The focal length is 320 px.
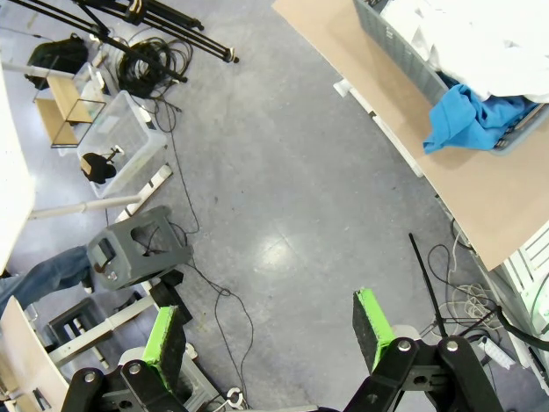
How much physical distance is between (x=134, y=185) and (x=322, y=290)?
118.4cm

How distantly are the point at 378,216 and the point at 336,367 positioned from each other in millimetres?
809

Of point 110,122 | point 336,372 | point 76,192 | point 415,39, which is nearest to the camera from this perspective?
point 415,39

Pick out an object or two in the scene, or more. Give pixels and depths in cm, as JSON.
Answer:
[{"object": "floor", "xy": [256, 172], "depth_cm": 147.0}]

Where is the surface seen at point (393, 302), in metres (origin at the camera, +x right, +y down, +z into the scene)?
(0.549, 0.443, 1.344)

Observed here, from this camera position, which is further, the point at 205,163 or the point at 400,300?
the point at 205,163

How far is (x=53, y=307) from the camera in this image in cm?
222.4

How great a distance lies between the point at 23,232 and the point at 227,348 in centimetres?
226.8

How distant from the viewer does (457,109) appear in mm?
306

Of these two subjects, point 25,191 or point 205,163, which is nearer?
point 25,191

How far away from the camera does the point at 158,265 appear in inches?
56.02

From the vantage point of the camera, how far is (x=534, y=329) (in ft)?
1.722

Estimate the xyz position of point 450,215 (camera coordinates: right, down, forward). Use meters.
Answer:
(0.740, 0.039, 1.200)

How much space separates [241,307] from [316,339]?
0.422 metres

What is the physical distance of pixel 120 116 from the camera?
1649 millimetres

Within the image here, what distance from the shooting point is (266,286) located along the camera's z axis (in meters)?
1.527

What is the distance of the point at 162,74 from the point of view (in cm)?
155.6

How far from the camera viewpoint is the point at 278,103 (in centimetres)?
139.7
